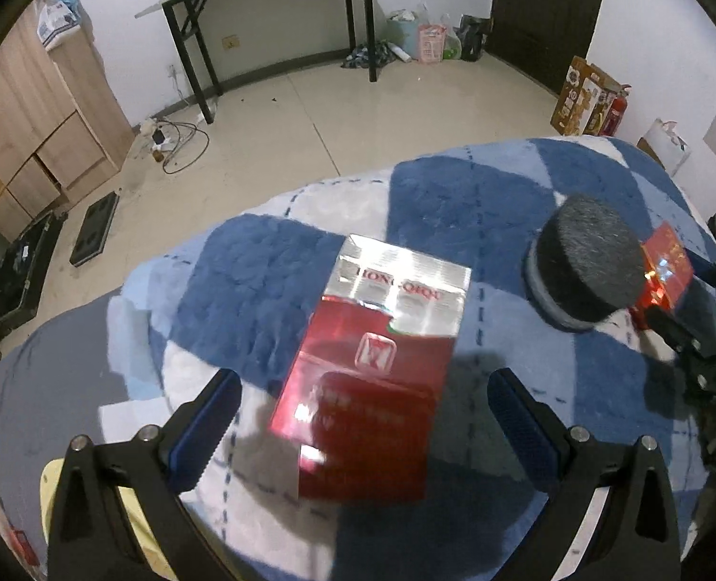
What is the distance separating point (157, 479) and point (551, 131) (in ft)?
4.98

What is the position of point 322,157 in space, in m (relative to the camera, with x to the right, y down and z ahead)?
(-0.124, -0.454, 0.924)

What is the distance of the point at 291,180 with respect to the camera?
881 mm

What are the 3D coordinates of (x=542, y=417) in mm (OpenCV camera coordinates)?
(56, 39, 71)

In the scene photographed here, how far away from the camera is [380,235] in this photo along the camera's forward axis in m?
0.17

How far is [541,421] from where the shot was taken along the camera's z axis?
7.0 centimetres

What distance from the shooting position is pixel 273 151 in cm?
95.5

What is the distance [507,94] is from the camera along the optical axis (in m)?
1.12

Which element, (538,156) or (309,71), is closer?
(538,156)

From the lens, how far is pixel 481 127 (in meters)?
0.98

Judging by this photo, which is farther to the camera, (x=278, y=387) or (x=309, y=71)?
(x=309, y=71)

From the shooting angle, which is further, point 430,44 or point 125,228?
point 430,44

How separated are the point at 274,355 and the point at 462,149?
19.1 centimetres

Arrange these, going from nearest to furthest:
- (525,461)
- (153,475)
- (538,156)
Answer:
(153,475) → (525,461) → (538,156)

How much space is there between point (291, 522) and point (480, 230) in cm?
19.4

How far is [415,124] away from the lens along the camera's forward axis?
3.252ft

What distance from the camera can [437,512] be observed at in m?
0.11

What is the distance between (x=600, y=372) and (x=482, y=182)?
0.480 ft

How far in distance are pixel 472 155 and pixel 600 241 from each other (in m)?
0.12

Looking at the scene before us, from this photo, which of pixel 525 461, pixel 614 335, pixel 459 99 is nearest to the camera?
pixel 525 461

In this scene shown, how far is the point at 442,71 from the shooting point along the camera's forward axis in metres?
1.23

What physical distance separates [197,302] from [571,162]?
0.998 ft

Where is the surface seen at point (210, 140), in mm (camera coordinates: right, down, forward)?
(-646, -650, 1040)
